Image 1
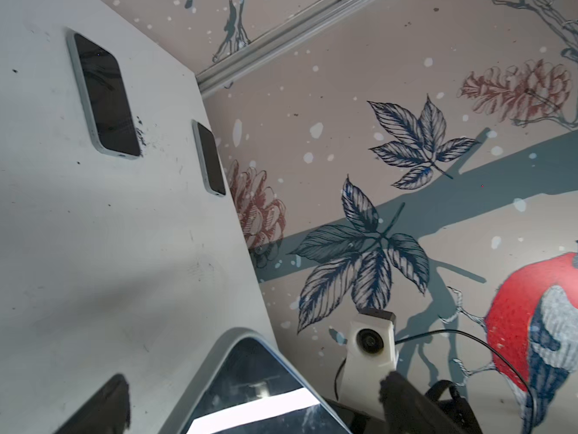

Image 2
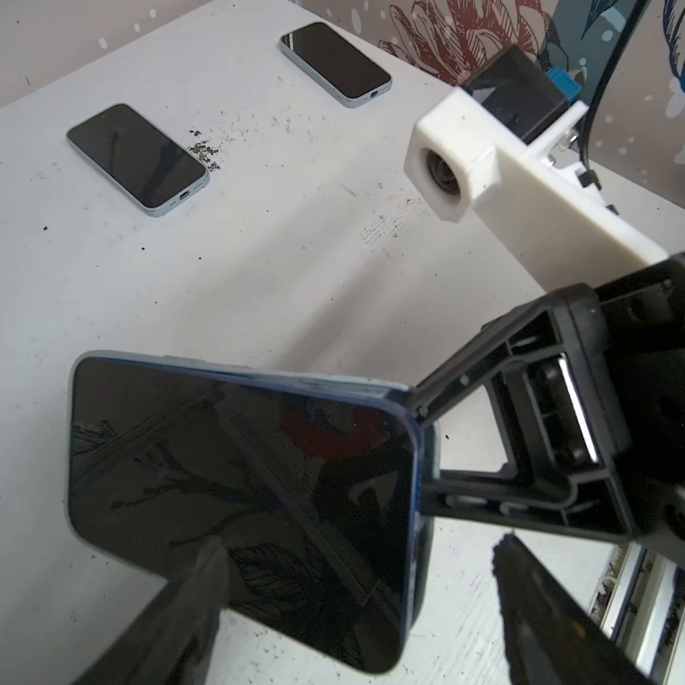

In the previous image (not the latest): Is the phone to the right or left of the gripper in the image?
left
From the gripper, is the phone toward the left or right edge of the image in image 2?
left
